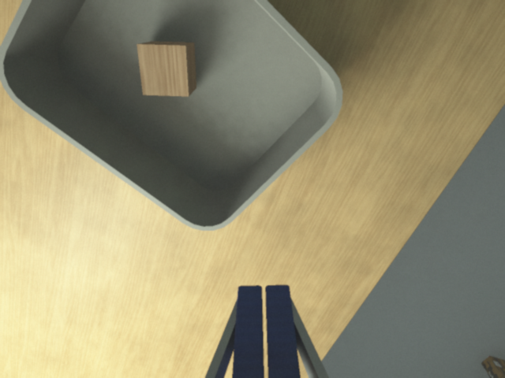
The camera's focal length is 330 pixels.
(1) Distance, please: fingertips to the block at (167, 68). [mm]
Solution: 177 mm
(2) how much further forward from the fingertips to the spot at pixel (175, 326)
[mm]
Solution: 191 mm
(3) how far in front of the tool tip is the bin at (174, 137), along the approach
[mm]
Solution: 190 mm
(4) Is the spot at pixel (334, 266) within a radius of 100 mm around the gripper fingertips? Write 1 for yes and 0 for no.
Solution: 0
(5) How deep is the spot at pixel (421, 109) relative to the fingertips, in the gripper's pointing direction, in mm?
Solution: 188 mm
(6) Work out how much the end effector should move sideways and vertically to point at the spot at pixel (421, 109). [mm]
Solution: right by 128 mm and up by 9 mm
